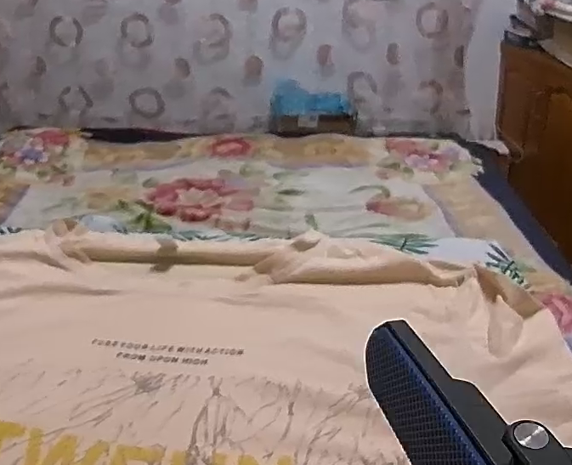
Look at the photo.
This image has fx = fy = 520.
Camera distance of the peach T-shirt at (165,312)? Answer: The camera is 0.393 meters from the peach T-shirt at (165,312).
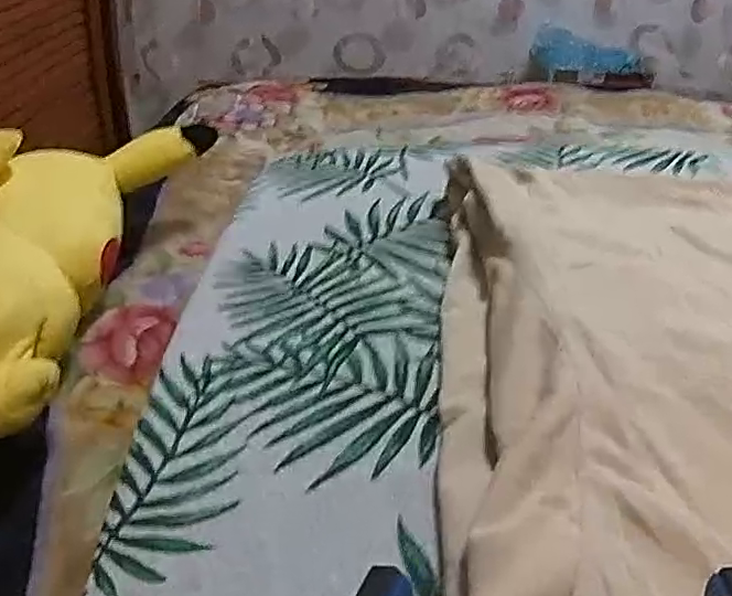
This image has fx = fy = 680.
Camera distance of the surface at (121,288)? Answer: The camera is 0.726 meters from the surface at (121,288).
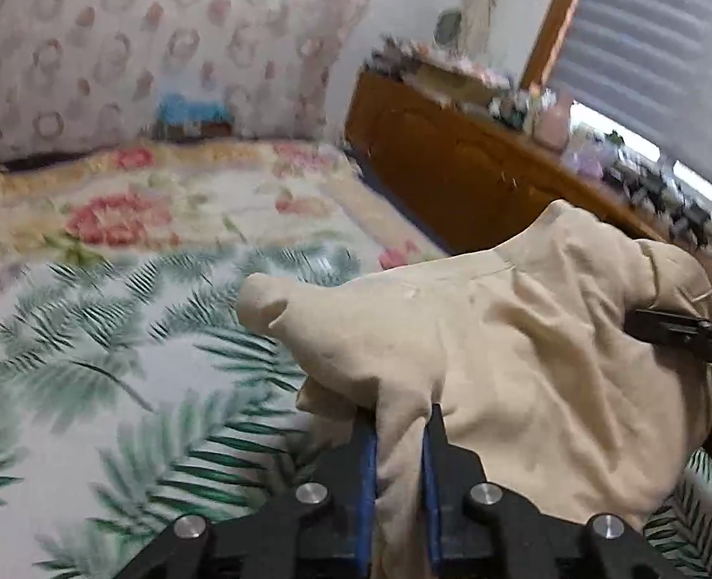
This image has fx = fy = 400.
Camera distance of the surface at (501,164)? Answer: The camera is 1.373 meters from the surface at (501,164).
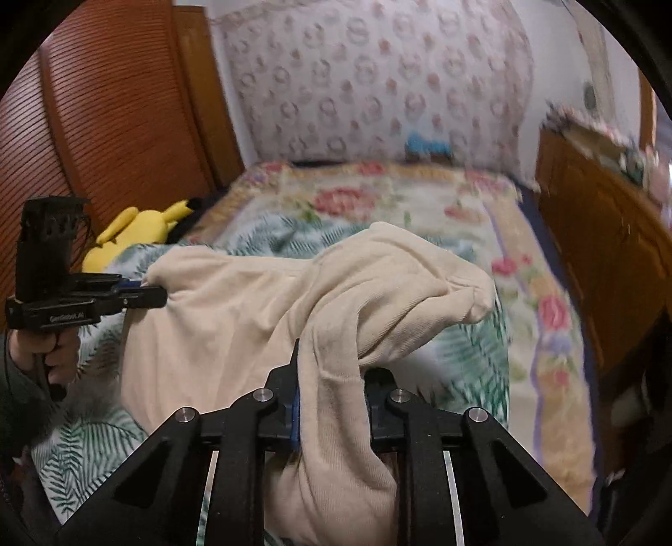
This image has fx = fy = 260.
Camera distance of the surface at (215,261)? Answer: The camera is 0.192 meters from the surface at (215,261).
